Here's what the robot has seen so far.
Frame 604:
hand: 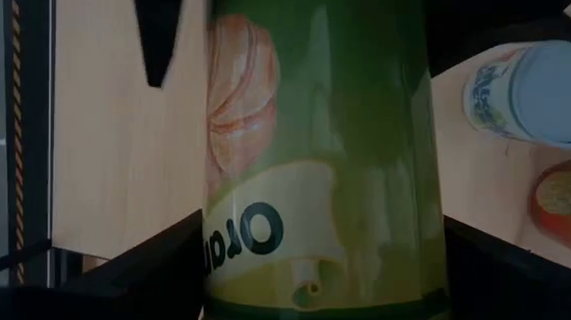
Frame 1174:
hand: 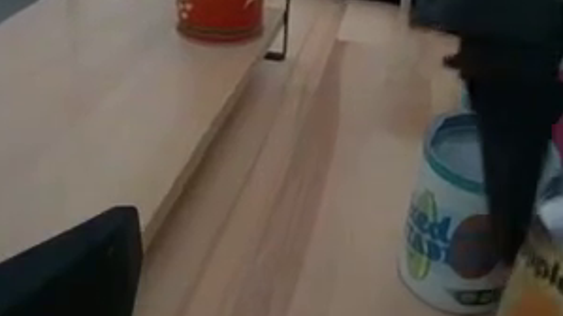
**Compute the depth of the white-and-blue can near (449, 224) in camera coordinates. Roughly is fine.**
About 0.28 m

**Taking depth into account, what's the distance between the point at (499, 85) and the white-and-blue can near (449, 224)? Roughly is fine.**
About 0.10 m

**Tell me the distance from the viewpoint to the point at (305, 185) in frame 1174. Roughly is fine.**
About 0.39 m

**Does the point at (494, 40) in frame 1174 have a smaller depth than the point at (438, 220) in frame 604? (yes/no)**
No

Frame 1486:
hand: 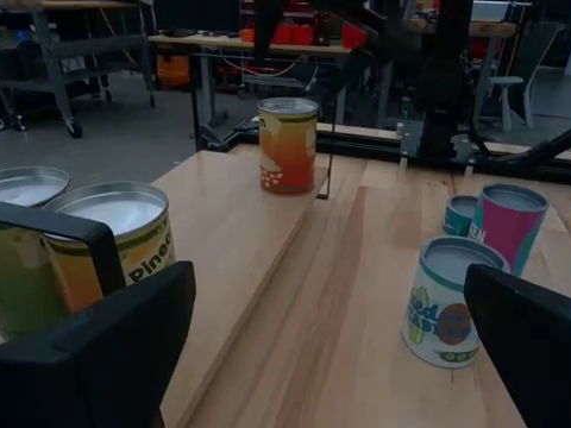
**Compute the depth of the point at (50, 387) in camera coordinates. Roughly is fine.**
About 0.05 m

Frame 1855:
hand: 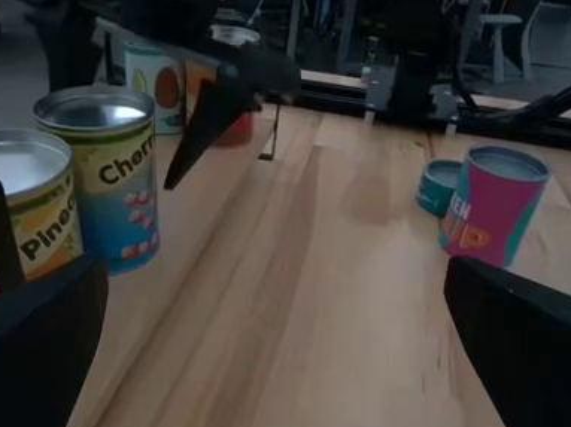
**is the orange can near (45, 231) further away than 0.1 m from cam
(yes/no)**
Yes

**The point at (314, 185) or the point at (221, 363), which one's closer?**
The point at (221, 363)

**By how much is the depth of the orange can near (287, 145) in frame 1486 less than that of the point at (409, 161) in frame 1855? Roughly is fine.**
0.14 m

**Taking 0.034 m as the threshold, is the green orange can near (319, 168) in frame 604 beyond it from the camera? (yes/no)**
Yes

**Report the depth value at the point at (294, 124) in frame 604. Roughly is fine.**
About 0.07 m

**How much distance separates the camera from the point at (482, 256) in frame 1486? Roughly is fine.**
About 0.29 m

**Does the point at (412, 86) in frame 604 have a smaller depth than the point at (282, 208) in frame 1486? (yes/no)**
Yes

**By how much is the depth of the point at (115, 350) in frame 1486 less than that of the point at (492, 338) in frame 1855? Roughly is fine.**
0.03 m

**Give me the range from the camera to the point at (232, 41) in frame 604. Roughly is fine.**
About 0.08 m

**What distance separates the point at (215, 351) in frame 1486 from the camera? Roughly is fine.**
About 0.26 m

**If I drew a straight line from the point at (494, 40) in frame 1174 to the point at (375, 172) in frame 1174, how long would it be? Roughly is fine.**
About 0.23 m

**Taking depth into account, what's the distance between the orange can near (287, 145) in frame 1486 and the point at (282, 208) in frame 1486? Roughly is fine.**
About 0.07 m

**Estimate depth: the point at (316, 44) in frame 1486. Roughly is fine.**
About 2.84 m

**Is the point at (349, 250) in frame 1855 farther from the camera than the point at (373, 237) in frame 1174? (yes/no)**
Yes

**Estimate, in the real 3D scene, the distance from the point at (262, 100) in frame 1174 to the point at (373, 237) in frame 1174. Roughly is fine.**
About 0.17 m

